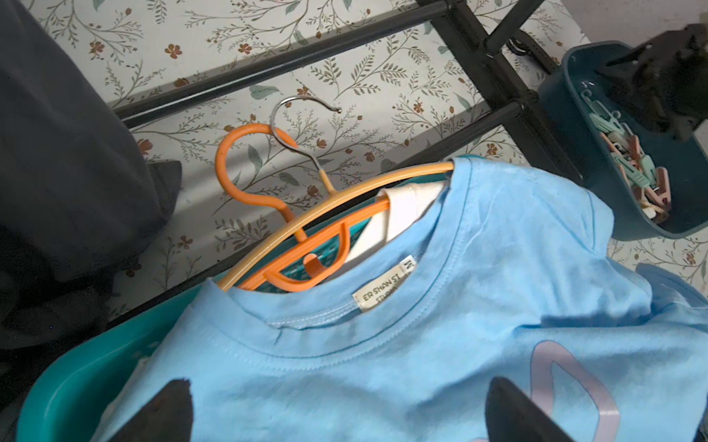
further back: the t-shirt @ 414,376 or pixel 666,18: Pixel 666,18.
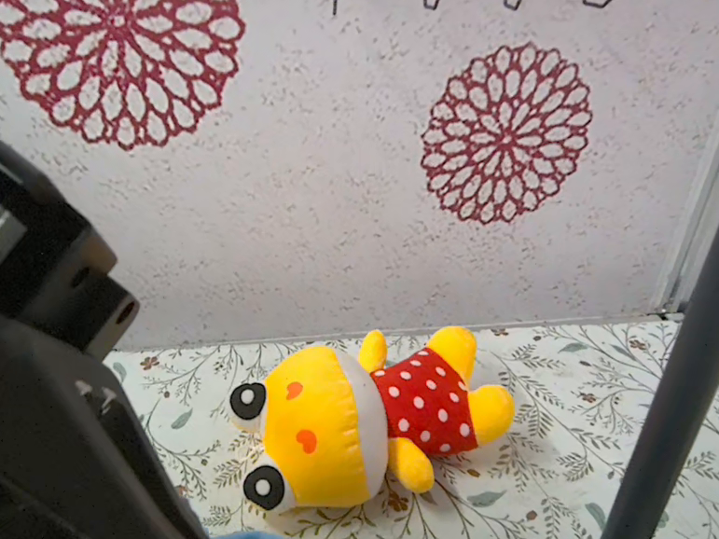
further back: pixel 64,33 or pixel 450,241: Pixel 450,241.
